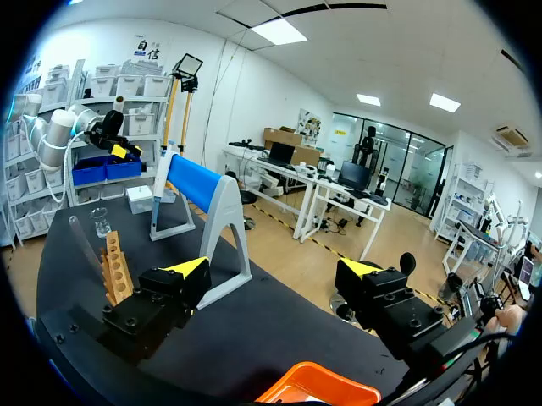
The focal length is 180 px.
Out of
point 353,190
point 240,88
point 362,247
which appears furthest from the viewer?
point 240,88

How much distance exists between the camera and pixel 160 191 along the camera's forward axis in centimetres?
38.6

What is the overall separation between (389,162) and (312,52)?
3.918m

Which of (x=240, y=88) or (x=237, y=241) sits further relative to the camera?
(x=240, y=88)

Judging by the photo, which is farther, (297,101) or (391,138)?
(391,138)

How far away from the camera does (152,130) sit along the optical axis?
1.747 meters

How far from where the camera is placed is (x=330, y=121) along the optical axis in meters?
5.300

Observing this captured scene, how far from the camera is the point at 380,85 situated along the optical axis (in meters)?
2.514

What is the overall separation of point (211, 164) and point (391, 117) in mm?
5129

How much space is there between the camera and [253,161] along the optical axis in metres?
2.172

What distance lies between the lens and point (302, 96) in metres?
3.859

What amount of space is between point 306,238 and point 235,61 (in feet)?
9.722

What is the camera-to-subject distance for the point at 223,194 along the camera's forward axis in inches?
10.43

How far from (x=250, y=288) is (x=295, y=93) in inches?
166.28

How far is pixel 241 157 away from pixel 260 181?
2.671 feet

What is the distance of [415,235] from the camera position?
2.650 meters

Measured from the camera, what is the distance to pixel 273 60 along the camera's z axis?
2755mm

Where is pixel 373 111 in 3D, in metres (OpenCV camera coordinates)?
(2.976, -2.640, 4.337)

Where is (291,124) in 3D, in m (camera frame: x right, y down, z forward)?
(0.407, -1.750, 3.976)

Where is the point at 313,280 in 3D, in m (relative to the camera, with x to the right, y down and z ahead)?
(0.350, 0.732, 1.450)

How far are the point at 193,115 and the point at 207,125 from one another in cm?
30.0

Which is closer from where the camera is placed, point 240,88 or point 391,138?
point 240,88

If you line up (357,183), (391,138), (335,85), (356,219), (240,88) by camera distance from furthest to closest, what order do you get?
(391,138) > (335,85) > (356,219) > (240,88) > (357,183)
